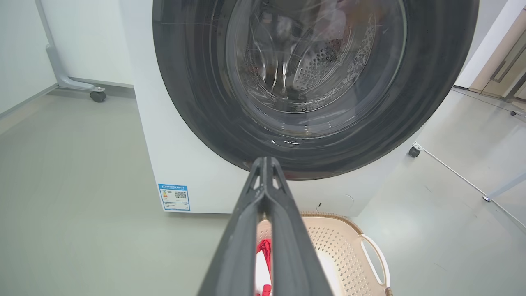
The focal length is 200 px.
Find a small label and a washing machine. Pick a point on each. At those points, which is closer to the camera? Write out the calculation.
Small label: pixel (174, 192), depth ~ 52.4 cm
Washing machine: pixel (304, 81), depth ~ 39.8 cm
Comparison: 39.8 < 52.4
Closer to the camera: washing machine
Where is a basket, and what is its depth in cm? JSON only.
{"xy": [338, 237], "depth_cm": 50.6}
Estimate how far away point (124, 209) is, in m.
0.57
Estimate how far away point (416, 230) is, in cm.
78.6
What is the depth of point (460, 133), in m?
1.74
